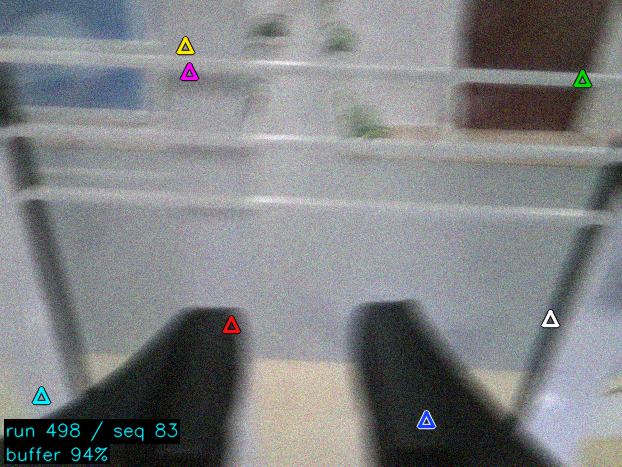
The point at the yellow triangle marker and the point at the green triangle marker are 37.8 cm apart.
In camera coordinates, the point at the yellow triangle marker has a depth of 45.5 cm.
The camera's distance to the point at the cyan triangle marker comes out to 65.0 cm.
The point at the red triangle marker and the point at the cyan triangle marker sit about 67.6 cm from each other.
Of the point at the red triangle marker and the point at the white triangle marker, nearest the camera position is the point at the red triangle marker.
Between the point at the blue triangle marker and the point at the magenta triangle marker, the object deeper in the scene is the point at the magenta triangle marker.
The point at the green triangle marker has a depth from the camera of 46.4 cm.
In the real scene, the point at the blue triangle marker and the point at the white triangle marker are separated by 55.3 cm, point to point.
